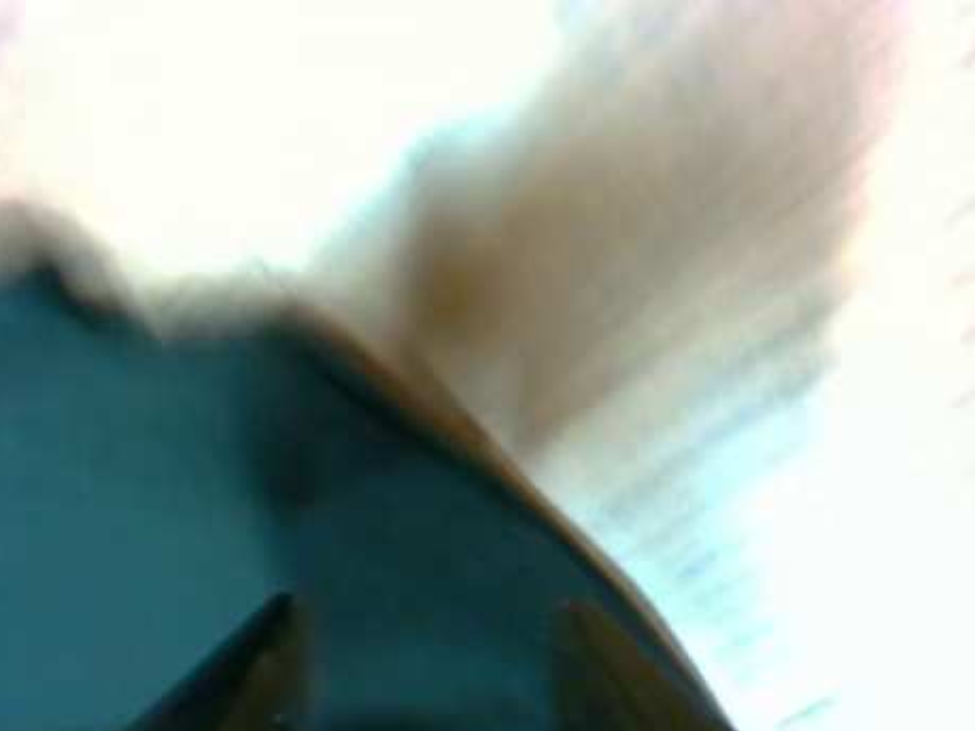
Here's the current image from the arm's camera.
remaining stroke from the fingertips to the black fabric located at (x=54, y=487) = 33 mm
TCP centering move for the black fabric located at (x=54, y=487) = left: 68 mm; up: 1 mm
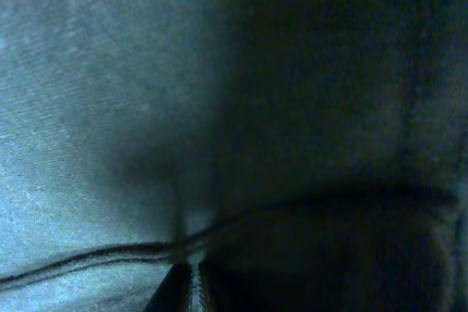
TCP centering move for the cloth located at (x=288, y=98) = right: 22 mm; up: 56 mm
